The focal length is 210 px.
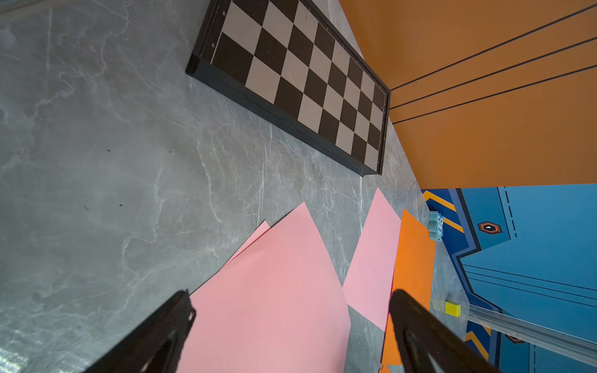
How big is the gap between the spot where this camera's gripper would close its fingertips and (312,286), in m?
0.228

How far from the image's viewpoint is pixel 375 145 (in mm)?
354

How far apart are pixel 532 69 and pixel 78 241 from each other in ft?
1.903

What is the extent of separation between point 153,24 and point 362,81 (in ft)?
0.929

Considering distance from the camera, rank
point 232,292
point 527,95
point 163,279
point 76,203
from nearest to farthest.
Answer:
point 76,203
point 163,279
point 232,292
point 527,95

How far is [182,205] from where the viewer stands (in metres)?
0.207

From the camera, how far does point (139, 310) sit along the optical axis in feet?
0.599

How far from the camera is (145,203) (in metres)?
0.189

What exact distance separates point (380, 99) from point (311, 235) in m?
0.255

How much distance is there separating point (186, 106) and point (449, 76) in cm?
43.2

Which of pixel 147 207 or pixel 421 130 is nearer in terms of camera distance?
pixel 147 207

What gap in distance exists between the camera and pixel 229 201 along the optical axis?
235 mm

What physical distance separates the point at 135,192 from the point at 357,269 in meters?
0.340

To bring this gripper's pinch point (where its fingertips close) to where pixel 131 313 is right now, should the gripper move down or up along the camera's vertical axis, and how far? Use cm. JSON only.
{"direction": "down", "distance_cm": 5.4}

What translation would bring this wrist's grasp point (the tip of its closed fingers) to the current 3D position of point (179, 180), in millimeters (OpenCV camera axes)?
(-111, -53, 111)

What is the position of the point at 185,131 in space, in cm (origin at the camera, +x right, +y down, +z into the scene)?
(-10.8, -4.9, 21.2)

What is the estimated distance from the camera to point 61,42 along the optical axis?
16.1 centimetres

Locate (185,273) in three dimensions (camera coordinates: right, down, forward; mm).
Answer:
(-104, 83, 206)

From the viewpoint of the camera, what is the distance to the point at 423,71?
38.9 centimetres

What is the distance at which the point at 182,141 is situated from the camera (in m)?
0.210

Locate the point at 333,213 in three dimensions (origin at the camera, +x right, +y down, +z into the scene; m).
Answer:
(0.067, 0.045, 0.338)

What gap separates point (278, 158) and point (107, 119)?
6.80 inches

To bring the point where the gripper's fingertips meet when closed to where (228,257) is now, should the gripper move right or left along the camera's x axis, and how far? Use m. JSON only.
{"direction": "left", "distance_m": 0.071}

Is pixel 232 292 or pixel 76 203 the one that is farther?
pixel 232 292

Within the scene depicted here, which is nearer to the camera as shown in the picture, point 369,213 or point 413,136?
point 369,213

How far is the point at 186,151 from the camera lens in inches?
8.32

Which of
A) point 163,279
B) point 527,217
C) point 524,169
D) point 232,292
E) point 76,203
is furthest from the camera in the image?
point 527,217
